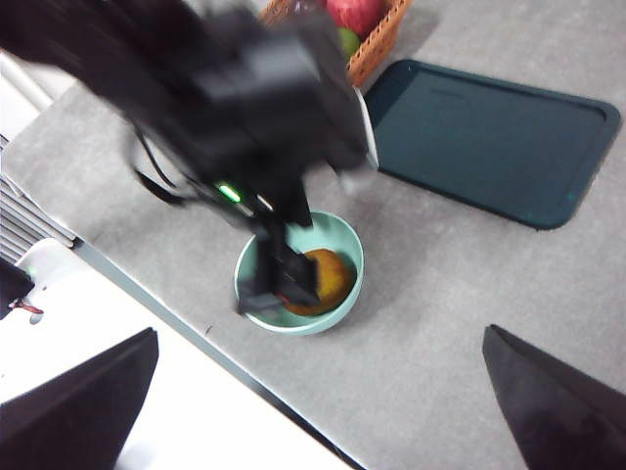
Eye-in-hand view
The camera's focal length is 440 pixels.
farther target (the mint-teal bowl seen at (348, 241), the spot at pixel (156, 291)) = the spot at pixel (156, 291)
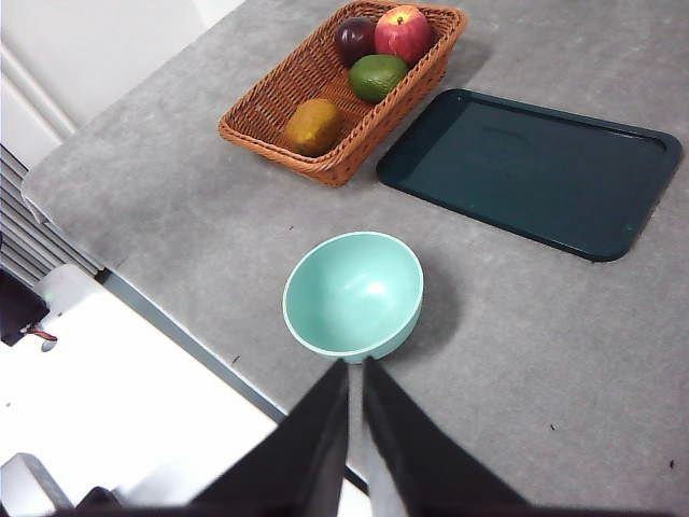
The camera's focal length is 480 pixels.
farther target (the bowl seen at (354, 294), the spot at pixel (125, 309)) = the spot at pixel (125, 309)
